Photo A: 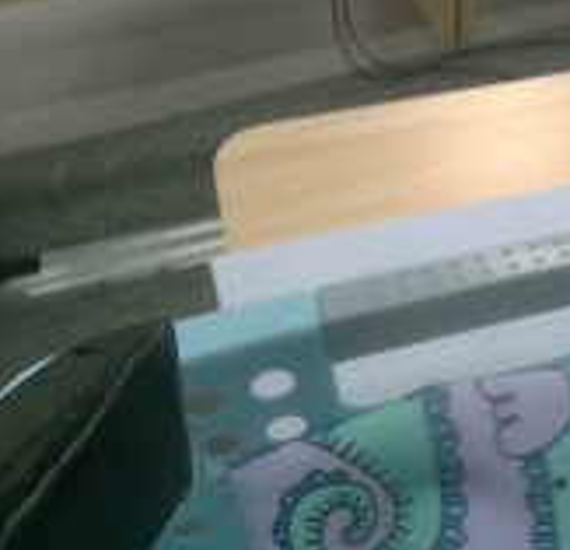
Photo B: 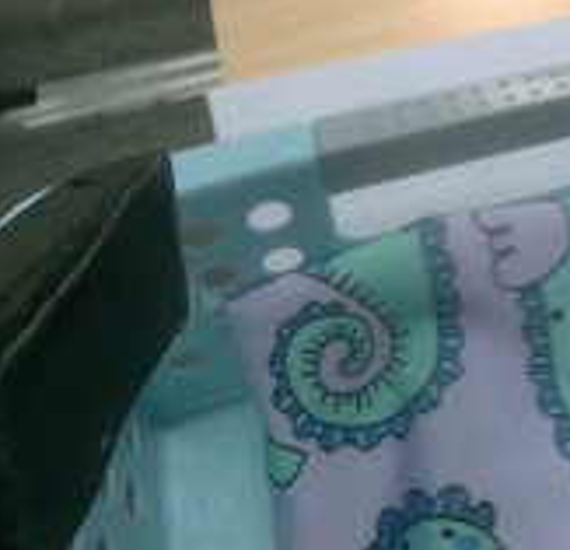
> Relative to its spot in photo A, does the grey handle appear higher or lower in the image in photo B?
higher
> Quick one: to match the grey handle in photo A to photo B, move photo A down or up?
up
